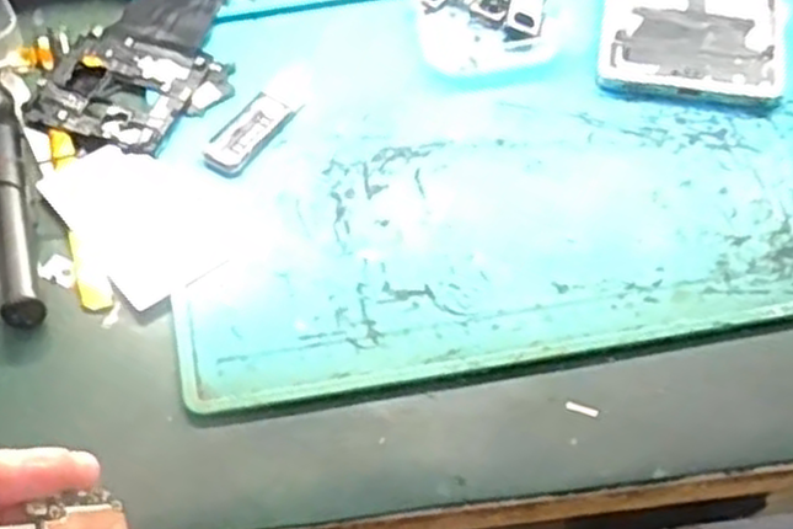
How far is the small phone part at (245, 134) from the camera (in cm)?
39.1
